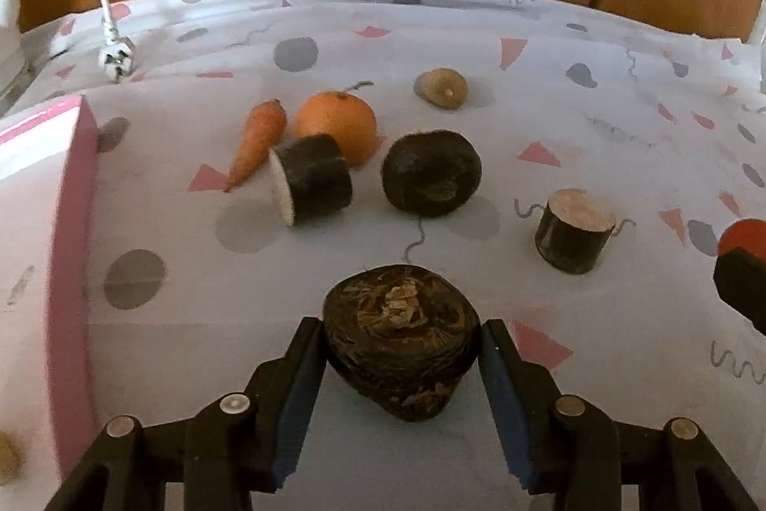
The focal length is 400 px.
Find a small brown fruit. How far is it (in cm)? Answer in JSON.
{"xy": [442, 86], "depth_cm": 24.0}
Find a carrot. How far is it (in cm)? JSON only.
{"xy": [265, 125], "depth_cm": 19.4}
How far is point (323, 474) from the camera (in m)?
0.103
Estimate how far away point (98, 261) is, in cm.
13.9
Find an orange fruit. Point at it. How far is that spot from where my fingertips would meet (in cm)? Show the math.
Where the fingertips would meet: pixel (399, 324), depth: about 13.1 cm
Orange fruit: pixel (340, 116), depth: about 18.3 cm
Forward = object depth - fingertip depth = 18.3 - 13.1 = 5.2 cm
Right of the fingertips: about -2.8 cm
Down from the fingertips: about -8.4 cm
Straight-line distance = sqrt(forward^2 + right^2 + down^2) = sqrt(5.2^2 + (-2.8)^2 + (-8.4)^2) = 10.3 cm
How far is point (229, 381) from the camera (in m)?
0.118
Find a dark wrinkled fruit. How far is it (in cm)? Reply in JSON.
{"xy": [402, 339], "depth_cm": 10.2}
